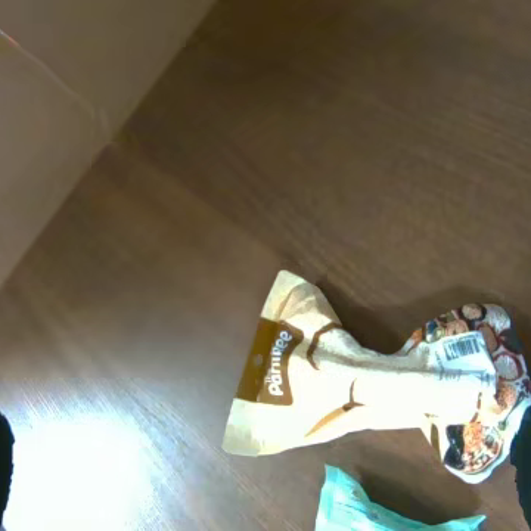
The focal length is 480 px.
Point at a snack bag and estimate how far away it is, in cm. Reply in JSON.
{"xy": [325, 390], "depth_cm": 36.0}
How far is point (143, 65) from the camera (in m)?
0.559
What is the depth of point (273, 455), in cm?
39.9
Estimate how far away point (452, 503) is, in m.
0.343
